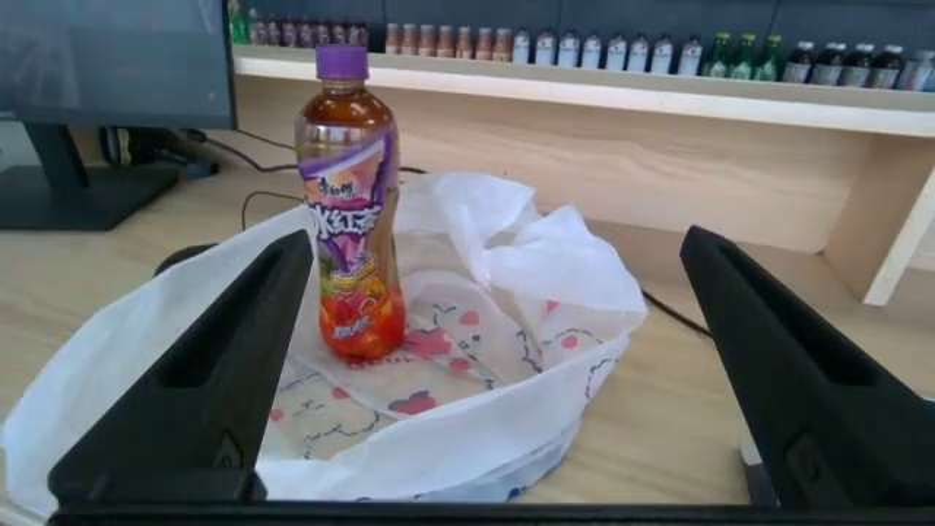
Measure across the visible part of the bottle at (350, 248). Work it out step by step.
True span ≈ 21.5 cm
Opposite edges: (343, 45), (354, 359)
Span in the image = √((354 − 343)² + (359 − 45)²) = 314 px
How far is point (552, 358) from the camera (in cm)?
35.3
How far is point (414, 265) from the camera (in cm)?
43.5
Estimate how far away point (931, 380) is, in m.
0.370
